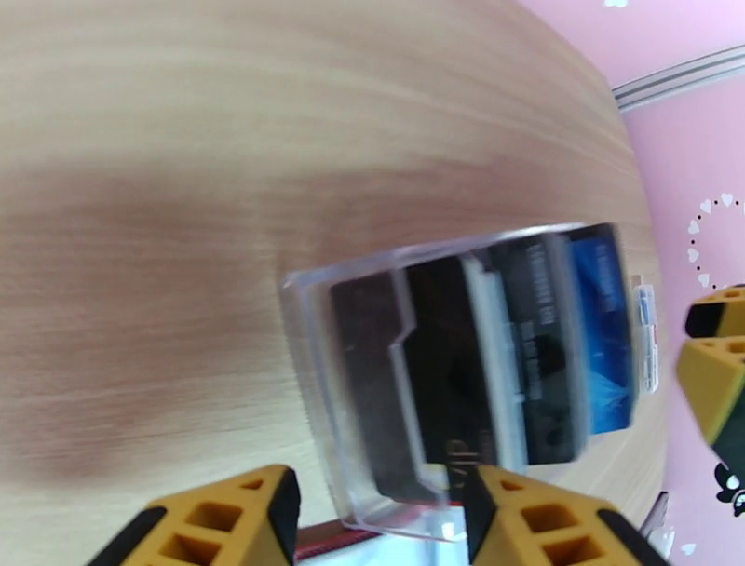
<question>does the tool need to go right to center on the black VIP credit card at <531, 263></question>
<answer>Yes</answer>
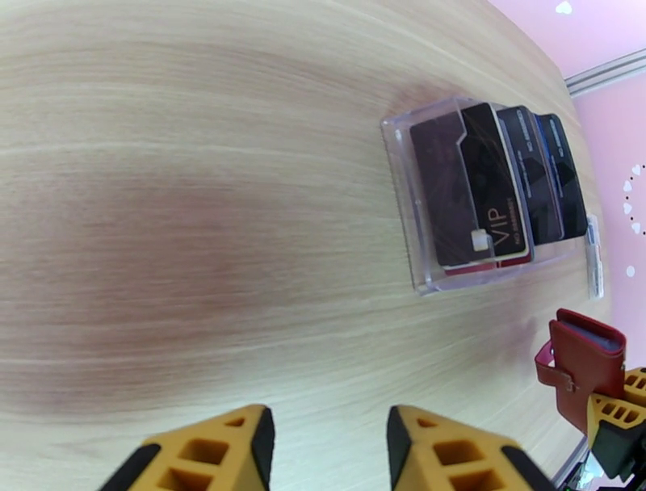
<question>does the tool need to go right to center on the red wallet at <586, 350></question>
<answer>Yes</answer>
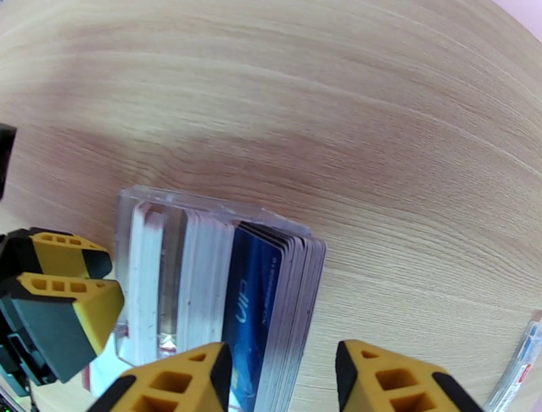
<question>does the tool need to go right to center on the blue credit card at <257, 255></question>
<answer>No</answer>
